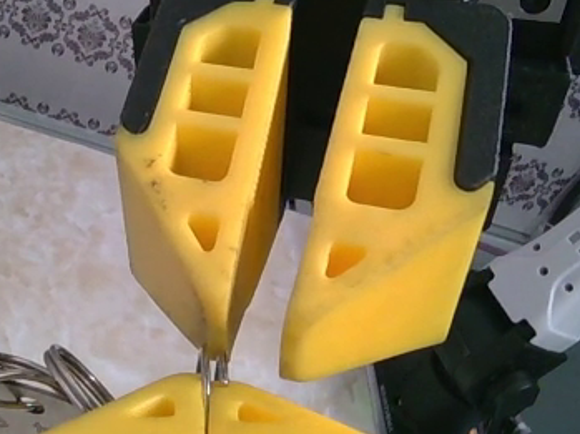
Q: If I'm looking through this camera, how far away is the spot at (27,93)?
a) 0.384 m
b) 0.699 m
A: b
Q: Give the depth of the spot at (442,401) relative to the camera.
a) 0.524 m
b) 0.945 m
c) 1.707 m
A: a
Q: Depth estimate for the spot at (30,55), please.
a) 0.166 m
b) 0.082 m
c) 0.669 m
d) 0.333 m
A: c
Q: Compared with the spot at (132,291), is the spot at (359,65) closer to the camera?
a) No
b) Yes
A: b
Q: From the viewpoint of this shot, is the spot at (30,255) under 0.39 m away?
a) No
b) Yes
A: a
